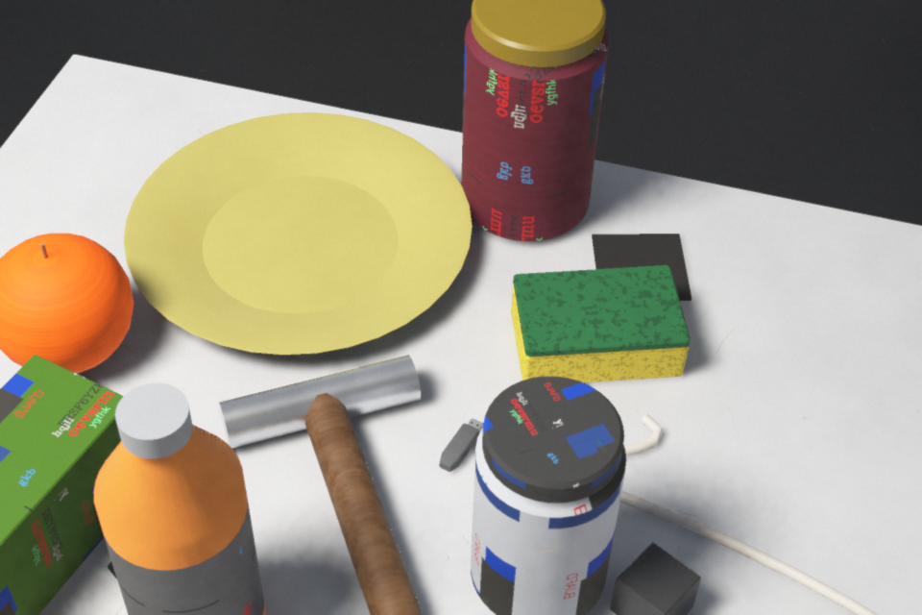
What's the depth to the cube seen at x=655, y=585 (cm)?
~69.0 centimeters
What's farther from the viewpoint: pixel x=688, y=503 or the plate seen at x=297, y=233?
the plate seen at x=297, y=233
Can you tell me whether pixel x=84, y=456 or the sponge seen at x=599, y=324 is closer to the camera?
pixel x=84, y=456
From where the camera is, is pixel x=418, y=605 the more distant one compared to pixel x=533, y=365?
no
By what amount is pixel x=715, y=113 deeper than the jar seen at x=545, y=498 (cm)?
~163.5 centimeters
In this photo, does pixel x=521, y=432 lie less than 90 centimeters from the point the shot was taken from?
yes
